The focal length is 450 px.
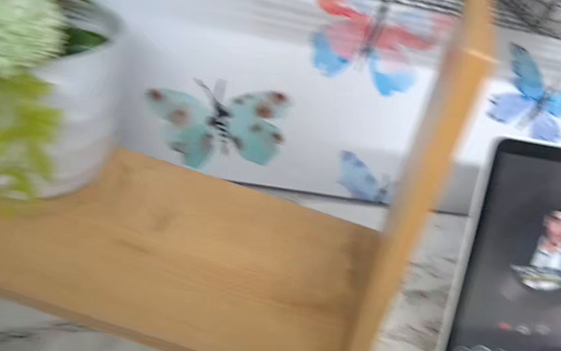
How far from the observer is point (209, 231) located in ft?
1.244

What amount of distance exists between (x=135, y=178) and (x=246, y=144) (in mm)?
151

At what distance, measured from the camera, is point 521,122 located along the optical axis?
0.476 m

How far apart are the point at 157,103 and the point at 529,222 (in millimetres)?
394

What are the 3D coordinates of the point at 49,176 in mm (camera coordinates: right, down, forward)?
(-148, -1, 358)

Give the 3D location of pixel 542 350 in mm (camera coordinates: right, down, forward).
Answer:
(219, 140, 344)

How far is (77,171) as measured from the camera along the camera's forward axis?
0.382m

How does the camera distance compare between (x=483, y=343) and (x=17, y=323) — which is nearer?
(x=483, y=343)

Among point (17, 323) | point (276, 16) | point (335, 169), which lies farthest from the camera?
point (335, 169)

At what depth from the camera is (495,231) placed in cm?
31.2

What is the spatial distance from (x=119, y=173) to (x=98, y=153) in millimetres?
39

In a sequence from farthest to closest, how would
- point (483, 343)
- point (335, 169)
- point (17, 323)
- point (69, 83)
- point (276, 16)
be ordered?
point (335, 169) → point (276, 16) → point (17, 323) → point (483, 343) → point (69, 83)

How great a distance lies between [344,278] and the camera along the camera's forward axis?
35.0 centimetres

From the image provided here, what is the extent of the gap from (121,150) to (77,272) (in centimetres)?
12.6

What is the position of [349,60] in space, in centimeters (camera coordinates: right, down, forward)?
(7.5, -11.4, 47.0)

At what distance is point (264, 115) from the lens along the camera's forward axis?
0.518 m

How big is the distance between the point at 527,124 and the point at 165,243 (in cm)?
39.8

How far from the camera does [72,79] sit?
321 mm

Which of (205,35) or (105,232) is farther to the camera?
(205,35)

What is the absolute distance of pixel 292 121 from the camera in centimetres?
51.7

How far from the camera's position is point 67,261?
353 mm

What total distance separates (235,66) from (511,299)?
1.120ft

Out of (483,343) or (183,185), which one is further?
(183,185)
